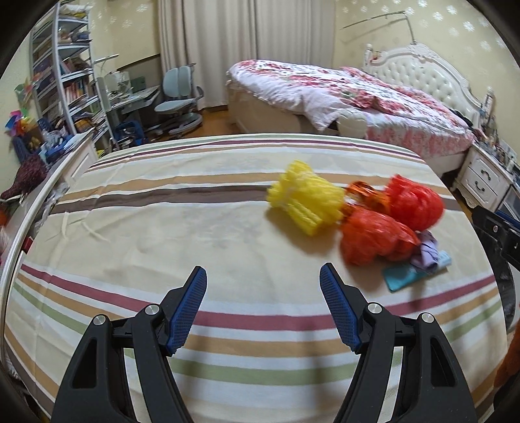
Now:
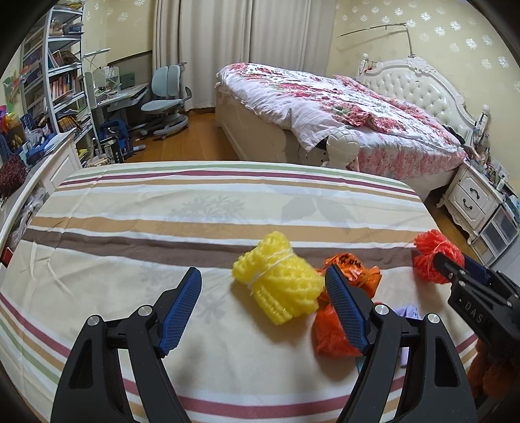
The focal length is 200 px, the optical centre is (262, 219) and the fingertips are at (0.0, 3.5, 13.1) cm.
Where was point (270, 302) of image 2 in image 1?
[302, 210]
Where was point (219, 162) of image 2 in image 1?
[244, 135]
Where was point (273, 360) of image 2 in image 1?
[307, 269]
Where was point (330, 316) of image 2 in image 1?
[354, 219]
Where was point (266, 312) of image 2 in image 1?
[298, 222]
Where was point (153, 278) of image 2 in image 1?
[194, 214]
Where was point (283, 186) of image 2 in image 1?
[302, 148]
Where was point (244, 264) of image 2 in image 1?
[278, 186]
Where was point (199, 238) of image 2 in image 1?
[234, 183]
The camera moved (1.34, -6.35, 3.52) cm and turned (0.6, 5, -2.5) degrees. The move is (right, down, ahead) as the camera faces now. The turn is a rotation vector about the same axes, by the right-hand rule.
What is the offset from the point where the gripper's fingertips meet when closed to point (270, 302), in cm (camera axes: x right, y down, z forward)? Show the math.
In image 1: (302, 210)
Lens distortion: small
Without the rotation = (302, 210) rotated by (-0.6, -5, 2.5) degrees = (284, 214)
Shift in y = 214 − 302 = -88 px
Pixels from centre = 214 − 219 = -5 px
Depth = (focal length × move down − pixels from centre × move ahead) / shift = (200 × (-6.35) − (-5) × 3.52) / (-88) = (-1270 − (-17.6)) / (-88) = -1252.4 / (-88) = 14.2 cm
Right of the camera ≈ 0.6 cm
Down from the camera ≈ 6.3 cm
Offset = (right, down, depth) − fingertips = (0.6, 6.3, 14.2) − (0.0, 3.5, 13.1) = (0.6, 2.8, 1.1) cm
Would closing now pinch that exact spot? no
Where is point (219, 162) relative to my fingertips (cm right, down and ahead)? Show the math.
In image 1: (244, 135)
Lens distortion: too large to triangulate
Depth ≈ 31.1 cm
Right of the camera ≈ -7.0 cm
Down from the camera ≈ -9.1 cm
Offset = (right, down, depth) − fingertips = (-7.0, -9.1, 31.1) − (0.0, 3.5, 13.1) = (-7.0, -12.6, 18.0) cm
Would closing now pinch that exact spot? no
